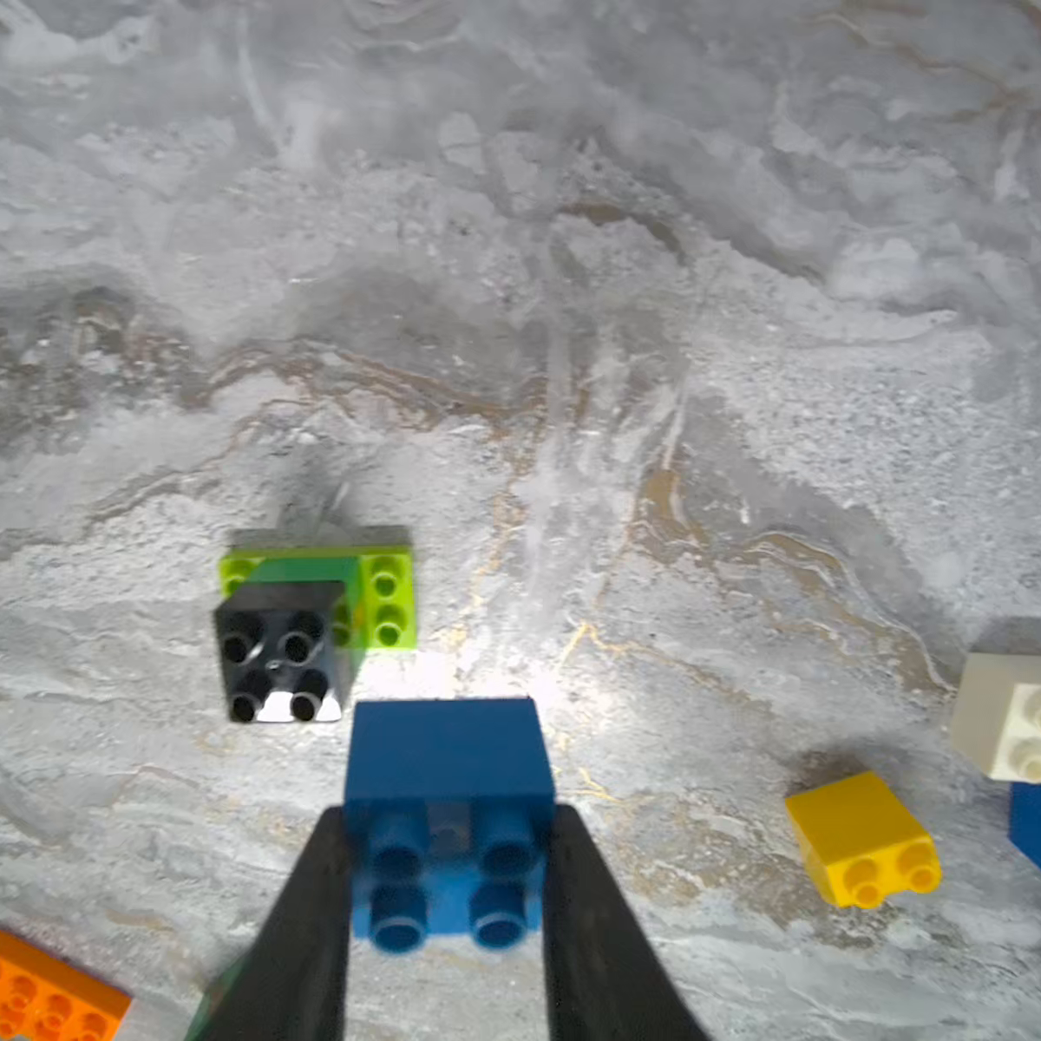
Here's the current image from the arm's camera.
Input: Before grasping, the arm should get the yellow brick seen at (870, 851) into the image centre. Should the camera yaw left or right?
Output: Right.
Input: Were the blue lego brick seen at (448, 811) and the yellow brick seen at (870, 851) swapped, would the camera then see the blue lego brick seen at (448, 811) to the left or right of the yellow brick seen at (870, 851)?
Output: Right.
